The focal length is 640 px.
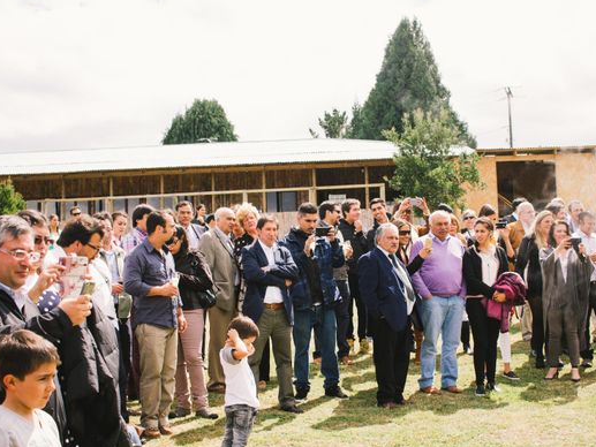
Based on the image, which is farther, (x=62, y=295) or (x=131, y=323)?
(x=131, y=323)

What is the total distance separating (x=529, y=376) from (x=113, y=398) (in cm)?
606

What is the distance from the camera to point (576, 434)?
5.81m

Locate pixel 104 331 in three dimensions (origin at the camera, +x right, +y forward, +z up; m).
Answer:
(-1.33, 4.47, -0.74)

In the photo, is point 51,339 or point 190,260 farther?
point 190,260

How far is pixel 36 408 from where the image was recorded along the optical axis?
9.40 feet

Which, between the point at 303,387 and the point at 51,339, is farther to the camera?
the point at 303,387

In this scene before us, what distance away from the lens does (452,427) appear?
6.21m

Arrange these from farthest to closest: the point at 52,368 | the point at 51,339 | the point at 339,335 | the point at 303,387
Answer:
1. the point at 339,335
2. the point at 303,387
3. the point at 51,339
4. the point at 52,368

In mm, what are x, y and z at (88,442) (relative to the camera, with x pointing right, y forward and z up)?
(-1271, 3928, -1332)

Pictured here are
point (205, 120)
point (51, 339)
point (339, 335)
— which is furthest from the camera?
point (205, 120)

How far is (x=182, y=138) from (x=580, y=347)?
53919mm

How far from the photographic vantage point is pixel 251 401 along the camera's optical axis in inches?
199

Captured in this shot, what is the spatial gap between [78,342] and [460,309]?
5.11m

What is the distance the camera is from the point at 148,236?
20.3 ft

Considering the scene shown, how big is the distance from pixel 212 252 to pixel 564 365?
5042 millimetres

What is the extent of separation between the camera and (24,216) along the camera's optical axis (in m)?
4.67

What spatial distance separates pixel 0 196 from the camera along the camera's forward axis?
23596mm

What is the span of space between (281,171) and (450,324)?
18.4 metres

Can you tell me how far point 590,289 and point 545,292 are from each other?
44.8 inches

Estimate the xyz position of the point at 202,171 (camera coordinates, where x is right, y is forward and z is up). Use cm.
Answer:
(-372, 2519, 204)

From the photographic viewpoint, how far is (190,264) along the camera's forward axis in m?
7.09

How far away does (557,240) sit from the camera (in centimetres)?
807
